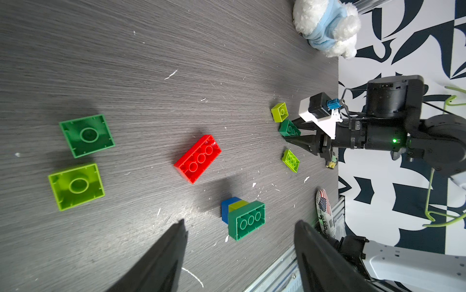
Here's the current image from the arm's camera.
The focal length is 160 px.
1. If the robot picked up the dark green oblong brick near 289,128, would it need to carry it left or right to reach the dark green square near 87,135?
Left.
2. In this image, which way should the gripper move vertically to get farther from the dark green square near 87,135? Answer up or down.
Down.
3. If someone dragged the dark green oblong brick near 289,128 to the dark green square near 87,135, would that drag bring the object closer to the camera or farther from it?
Closer.
